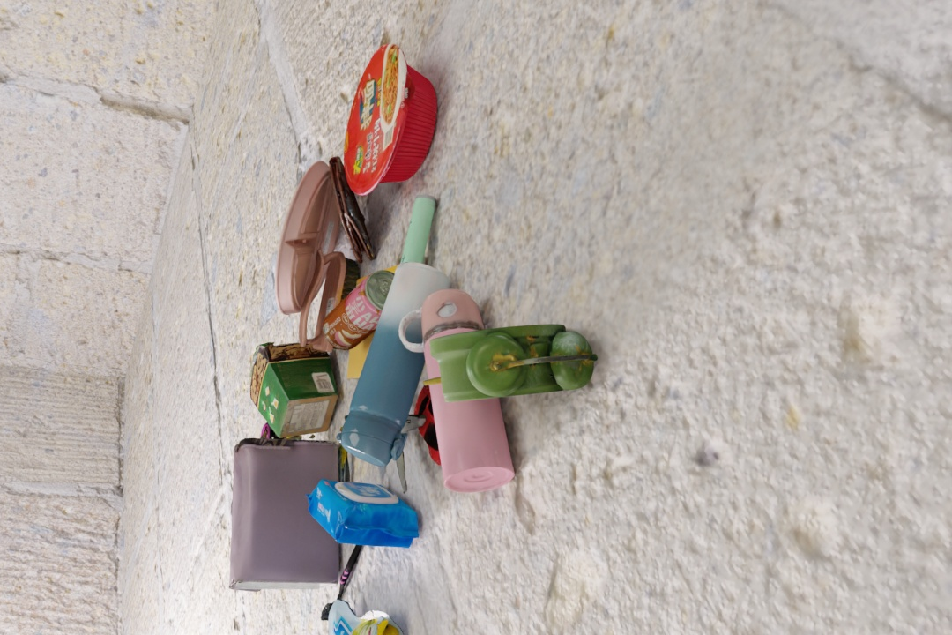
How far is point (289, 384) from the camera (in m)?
1.137
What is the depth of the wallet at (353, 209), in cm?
112.3
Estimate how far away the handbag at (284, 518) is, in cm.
111.4
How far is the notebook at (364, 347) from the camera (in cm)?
105.3
